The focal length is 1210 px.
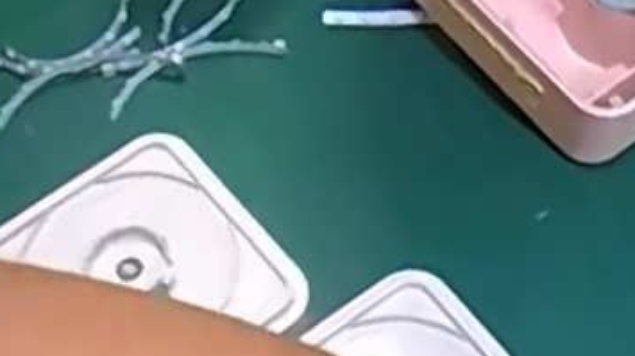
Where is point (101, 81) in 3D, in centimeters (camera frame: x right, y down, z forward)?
(-9.1, -4.1, 51.5)

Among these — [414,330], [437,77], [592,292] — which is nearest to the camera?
[414,330]

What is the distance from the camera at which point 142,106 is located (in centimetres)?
51.3

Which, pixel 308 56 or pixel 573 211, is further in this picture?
pixel 308 56

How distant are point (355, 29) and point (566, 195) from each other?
0.388ft

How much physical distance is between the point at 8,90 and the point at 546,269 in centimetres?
23.5

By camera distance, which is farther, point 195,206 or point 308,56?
point 308,56

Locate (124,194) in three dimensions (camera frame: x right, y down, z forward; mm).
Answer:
(-67, 5, 427)

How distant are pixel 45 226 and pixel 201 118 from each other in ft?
0.351

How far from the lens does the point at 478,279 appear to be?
0.477 m

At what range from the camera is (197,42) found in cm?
51.8

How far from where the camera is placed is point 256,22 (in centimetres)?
52.2

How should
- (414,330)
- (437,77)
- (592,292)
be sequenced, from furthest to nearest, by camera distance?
1. (437,77)
2. (592,292)
3. (414,330)

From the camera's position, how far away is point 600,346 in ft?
1.443

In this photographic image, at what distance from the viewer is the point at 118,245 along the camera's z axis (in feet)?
1.381

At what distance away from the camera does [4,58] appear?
51.9 centimetres

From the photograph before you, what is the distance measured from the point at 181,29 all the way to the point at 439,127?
12.0 centimetres

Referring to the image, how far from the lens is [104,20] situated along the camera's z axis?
0.529m

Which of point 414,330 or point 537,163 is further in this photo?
point 537,163

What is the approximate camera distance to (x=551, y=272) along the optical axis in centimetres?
45.9

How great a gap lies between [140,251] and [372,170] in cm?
12.3

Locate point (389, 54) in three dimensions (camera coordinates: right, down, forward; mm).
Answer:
(30, -52, 509)
